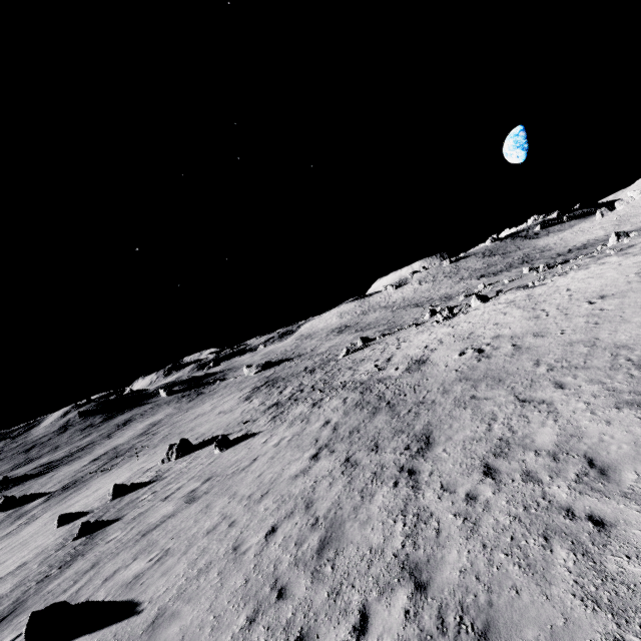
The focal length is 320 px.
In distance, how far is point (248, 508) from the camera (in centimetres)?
1052

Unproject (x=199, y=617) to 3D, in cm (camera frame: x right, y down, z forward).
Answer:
(-253, 623, 672)

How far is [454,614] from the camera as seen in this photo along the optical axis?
15.4 ft

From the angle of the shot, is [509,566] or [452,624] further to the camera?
[509,566]

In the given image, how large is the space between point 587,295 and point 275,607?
18.2 metres

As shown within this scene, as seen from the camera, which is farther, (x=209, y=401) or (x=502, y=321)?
(x=209, y=401)

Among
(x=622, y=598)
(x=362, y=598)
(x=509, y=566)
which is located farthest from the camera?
(x=362, y=598)

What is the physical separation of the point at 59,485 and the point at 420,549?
40091 millimetres

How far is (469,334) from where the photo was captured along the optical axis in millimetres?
20344

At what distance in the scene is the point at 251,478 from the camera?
1298 centimetres

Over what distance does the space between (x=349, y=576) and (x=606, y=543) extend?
4.26 metres

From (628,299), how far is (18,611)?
80.2 feet

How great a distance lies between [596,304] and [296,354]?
2632 inches

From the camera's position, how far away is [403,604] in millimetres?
5164

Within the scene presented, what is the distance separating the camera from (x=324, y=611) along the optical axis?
5.65 m

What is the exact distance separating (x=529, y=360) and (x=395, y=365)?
33.4ft

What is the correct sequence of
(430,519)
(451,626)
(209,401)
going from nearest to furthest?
(451,626), (430,519), (209,401)

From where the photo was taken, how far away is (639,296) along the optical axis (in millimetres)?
12523

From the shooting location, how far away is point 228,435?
2383 cm

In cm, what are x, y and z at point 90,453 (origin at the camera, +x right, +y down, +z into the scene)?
(-3451, 1993, 4812)

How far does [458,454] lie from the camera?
847 cm

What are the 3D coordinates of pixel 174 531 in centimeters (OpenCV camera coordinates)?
(-509, 737, 1120)

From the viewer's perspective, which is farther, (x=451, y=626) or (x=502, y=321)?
(x=502, y=321)
